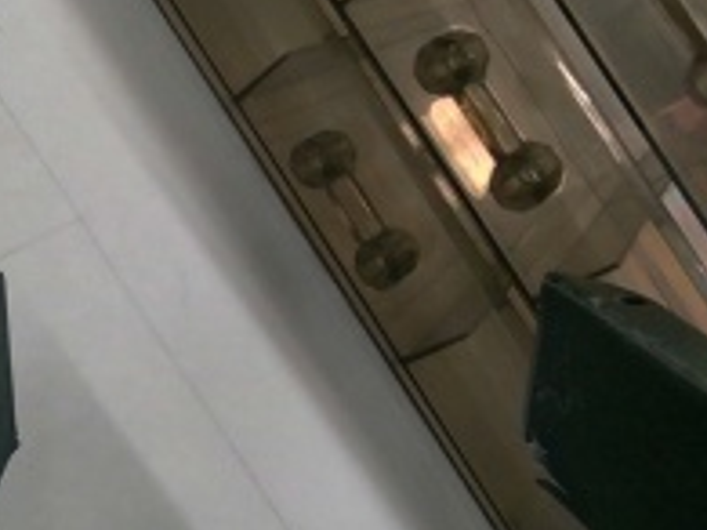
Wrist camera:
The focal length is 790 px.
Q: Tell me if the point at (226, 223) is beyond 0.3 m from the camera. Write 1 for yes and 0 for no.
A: 0
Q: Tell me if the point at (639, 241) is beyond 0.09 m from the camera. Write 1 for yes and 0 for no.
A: 1
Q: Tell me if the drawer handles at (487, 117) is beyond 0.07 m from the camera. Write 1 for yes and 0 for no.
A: 1
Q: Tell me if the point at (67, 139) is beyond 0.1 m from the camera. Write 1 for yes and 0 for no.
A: 1
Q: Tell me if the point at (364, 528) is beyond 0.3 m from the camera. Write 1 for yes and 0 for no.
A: 0
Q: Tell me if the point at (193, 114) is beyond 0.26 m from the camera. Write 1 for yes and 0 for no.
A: 0
